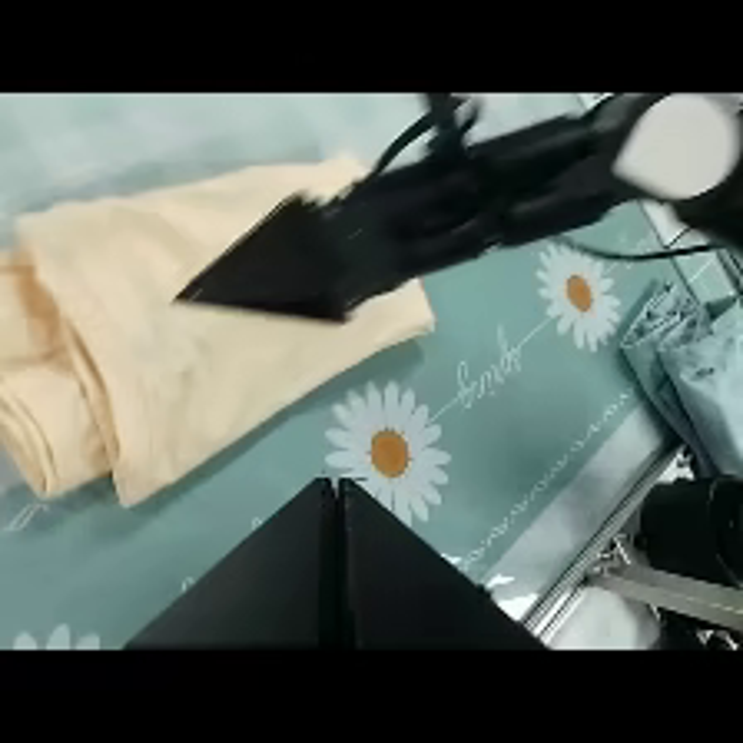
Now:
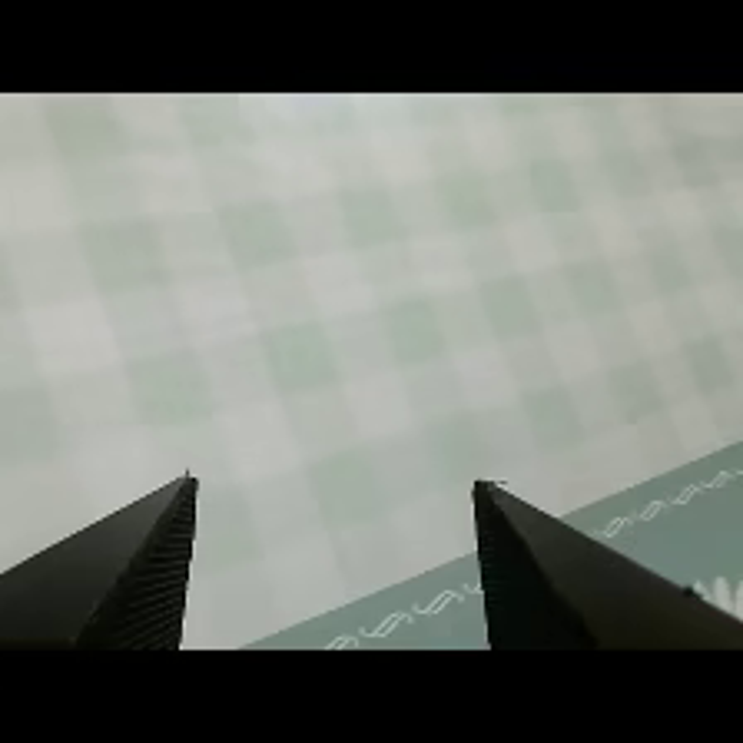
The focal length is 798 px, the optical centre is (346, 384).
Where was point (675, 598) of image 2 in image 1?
on the gripper
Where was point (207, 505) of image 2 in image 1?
out of view
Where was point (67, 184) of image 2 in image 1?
out of view
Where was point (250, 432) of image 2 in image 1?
out of view
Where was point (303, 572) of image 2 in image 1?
out of view
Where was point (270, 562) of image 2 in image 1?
out of view
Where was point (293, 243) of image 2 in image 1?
out of view
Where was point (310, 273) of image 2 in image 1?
out of view
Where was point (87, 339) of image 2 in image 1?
out of view
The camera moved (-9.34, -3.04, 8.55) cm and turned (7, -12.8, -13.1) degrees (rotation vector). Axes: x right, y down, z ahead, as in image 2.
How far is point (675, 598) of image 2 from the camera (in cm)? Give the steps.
In image 1: it moves with the camera, so can't triangulate
Estimated depth ≈ 7.9 cm
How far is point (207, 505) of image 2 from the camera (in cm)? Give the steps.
In image 1: out of view, so can't triangulate
Estimated depth ≈ 39.8 cm
